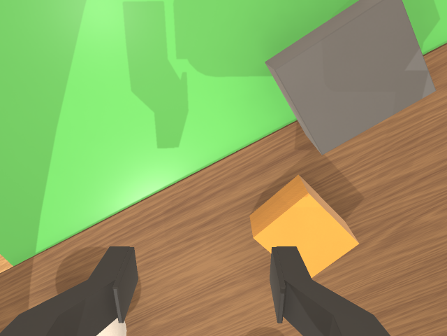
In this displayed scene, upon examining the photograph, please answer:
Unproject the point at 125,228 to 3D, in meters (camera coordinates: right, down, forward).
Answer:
(-0.066, 0.041, 0.221)

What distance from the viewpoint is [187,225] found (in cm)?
22.1

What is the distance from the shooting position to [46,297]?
0.244 meters

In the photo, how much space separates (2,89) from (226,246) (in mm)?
166

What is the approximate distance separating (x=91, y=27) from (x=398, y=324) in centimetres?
29.9

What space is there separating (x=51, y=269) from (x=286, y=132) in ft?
0.621

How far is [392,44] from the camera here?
0.473 ft

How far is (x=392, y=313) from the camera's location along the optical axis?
25.5 cm

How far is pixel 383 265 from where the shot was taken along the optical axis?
23.6 centimetres

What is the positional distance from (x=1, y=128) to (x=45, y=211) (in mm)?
59

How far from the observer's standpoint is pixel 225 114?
0.634 feet

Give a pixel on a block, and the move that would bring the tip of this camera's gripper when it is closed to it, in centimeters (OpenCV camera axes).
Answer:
(302, 226), offset (5.6, -1.2, 3.4)

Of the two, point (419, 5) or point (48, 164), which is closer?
point (419, 5)

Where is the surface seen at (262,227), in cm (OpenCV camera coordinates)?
(2.3, 3.5, 19.6)

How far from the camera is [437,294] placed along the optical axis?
24.8cm

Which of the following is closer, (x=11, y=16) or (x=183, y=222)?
(x=11, y=16)

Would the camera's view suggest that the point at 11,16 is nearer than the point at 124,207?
Yes

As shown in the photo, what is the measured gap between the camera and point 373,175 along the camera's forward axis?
20.8 centimetres
